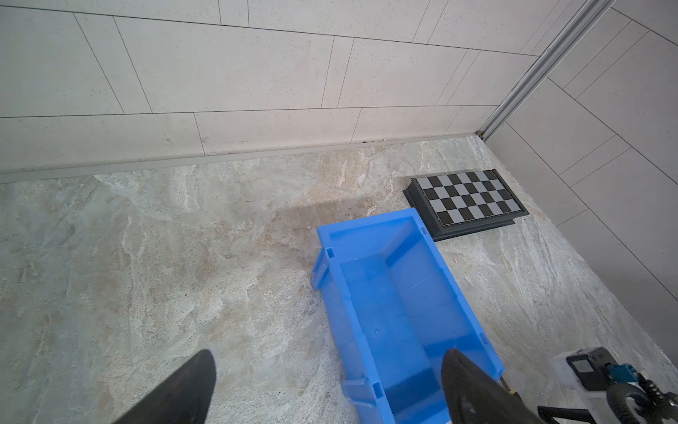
Q1. From where the camera stands, is the blue bin near (332, 305) or the spot at pixel (202, 91) closer?
A1. the blue bin near (332, 305)

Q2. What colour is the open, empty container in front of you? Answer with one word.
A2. Blue

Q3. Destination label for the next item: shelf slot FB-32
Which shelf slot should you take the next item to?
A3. The next item should go to shelf slot FB-32.

Q4. Who's closer to the camera, the spot at pixel (475, 383) or the spot at pixel (208, 54)?
A4. the spot at pixel (475, 383)

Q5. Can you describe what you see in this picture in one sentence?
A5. An empty blue plastic bin sits on a stone-patterned surface near a black-and-white checkered board, with pale panelled walls behind and some dark equipment at the lower right.

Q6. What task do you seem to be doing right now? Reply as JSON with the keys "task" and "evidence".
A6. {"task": "unclear", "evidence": "The gripper fingers are open near an empty bin, and no object is seen being held or moved."}

